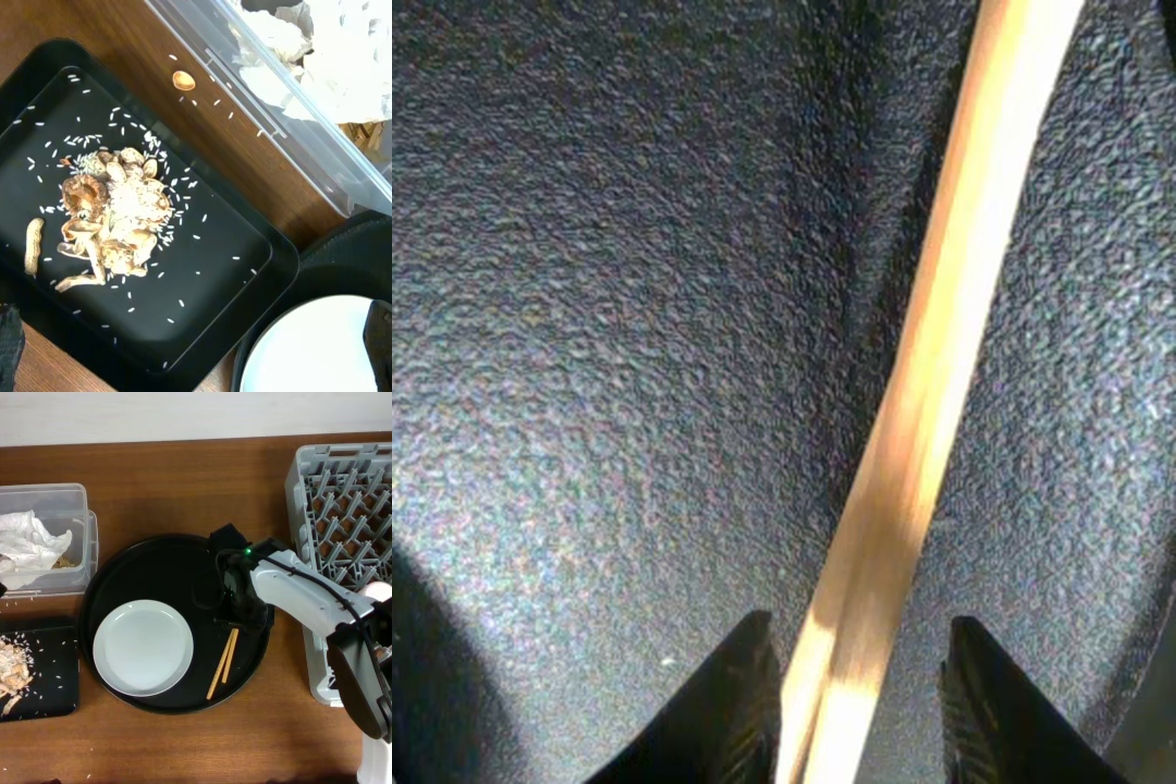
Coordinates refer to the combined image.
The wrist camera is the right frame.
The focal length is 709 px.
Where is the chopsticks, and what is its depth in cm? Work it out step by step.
Pixel: (929, 392)
Endpoints: (889, 380), (967, 403)
Span in pixels = √((967 − 889)² + (403 − 380)²) = 81 px
Physical span ≈ 1.0 cm
Distance = focal length × physical span / span in pixels = 709 × 1.0 / 81 = 8.8 cm
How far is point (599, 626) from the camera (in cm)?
11.4
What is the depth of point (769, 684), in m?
0.087
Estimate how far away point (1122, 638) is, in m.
0.109
